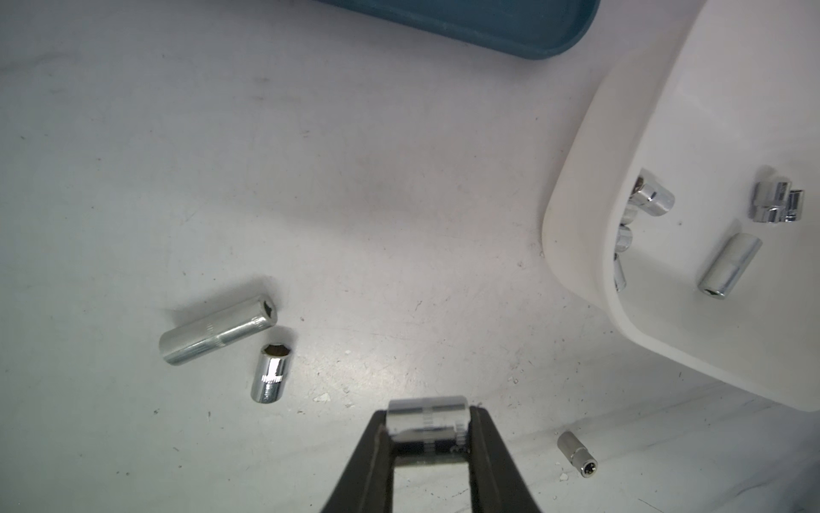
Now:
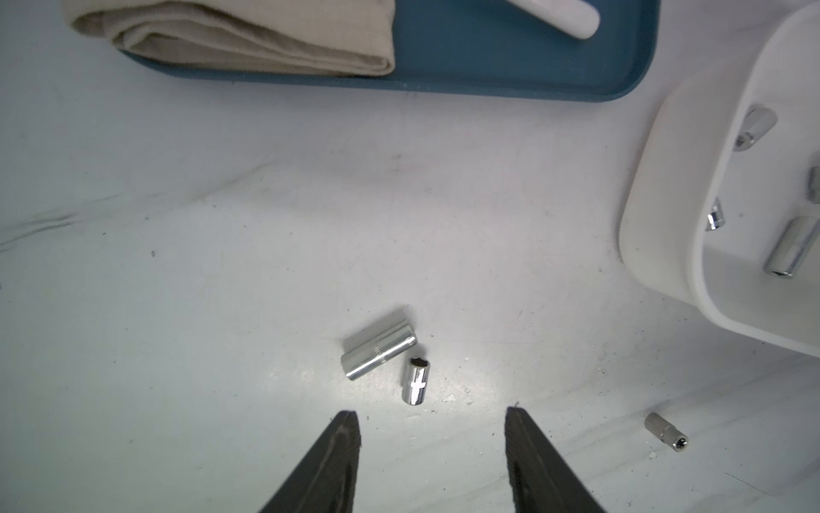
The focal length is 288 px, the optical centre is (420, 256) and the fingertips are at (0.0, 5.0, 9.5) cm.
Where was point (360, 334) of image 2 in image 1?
[201, 307]
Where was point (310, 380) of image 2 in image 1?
[125, 360]
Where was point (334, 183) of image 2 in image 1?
[167, 100]
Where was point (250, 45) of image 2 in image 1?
out of view
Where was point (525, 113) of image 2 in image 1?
[440, 55]
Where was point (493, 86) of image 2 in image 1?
[394, 6]
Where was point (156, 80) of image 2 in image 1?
out of view
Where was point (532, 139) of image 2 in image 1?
[447, 91]
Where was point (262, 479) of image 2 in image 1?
[49, 482]
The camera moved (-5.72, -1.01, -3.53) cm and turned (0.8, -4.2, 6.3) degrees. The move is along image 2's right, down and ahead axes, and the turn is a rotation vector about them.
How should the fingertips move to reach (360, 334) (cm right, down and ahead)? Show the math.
In image 1: (201, 307)
Lens distortion: small
With the camera's turn undone = (201, 307) rotated by (-0.8, 4.2, -6.3) degrees = (239, 330)
Parallax in x = 239 - 360 = -121 px
Pixels from centre = 239 - 420 = -181 px
Depth = (focal length * move right - pixels from centre * move ahead) / parallax = (288 * (-5.72) - (-181) * (-3.53)) / (-121) = (-1647.36 - 638.93) / (-121) = -2286.29 / (-121) = 18.9 cm
Right of the camera ~ -3.9 cm
Down from the camera ~ 4.8 cm
Offset = (right, down, depth) - fingertips = (-3.9, 4.8, 18.9) - (0.0, 5.0, 9.5) = (-3.9, -0.2, 9.4) cm
Would closing now pinch that exact spot? no
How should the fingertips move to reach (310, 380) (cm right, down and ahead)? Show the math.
In image 1: (125, 360)
Lens distortion: small
With the camera's turn undone = (125, 360) rotated by (-0.8, 4.2, -6.3) degrees = (176, 386)
Parallax in x = 176 - 310 = -134 px
Pixels from centre = 176 - 420 = -244 px
Depth = (focal length * move right - pixels from centre * move ahead) / parallax = (288 * (-5.72) - (-244) * (-3.53)) / (-134) = (-1647.36 - 861.32) / (-134) = -2508.68 / (-134) = 18.7 cm
Right of the camera ~ -7.2 cm
Down from the camera ~ 7.6 cm
Offset = (right, down, depth) - fingertips = (-7.2, 7.6, 18.7) - (0.0, 5.0, 9.5) = (-7.2, 2.6, 9.2) cm
Would closing now pinch that exact spot? no
